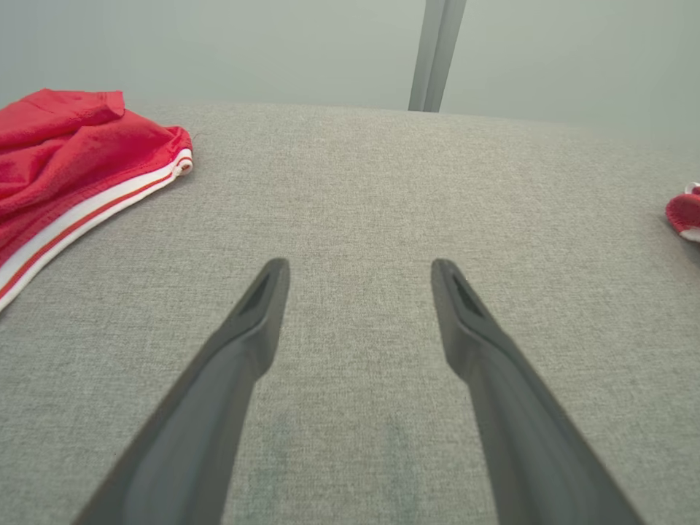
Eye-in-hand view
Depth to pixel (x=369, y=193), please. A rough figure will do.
Pixel (x=369, y=193) sits about 25 cm away.
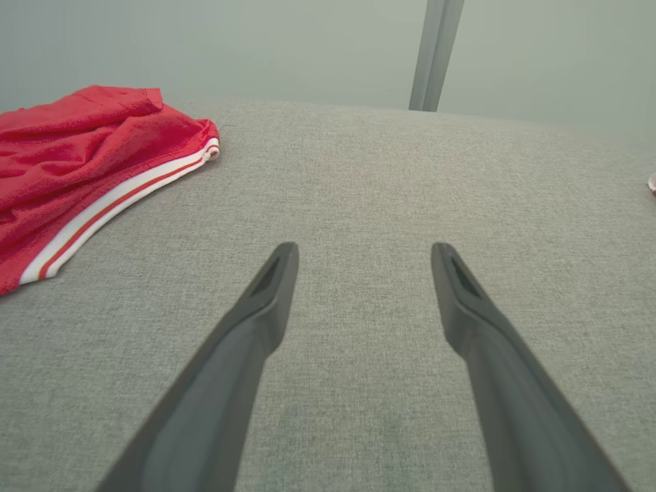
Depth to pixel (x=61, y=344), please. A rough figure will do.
Pixel (x=61, y=344) sits about 17 cm away.
